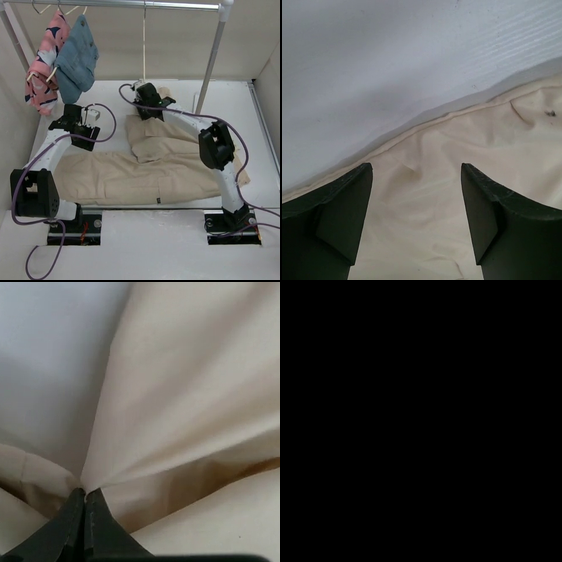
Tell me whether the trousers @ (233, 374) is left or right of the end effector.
Right

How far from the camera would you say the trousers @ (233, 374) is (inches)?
7.3 in

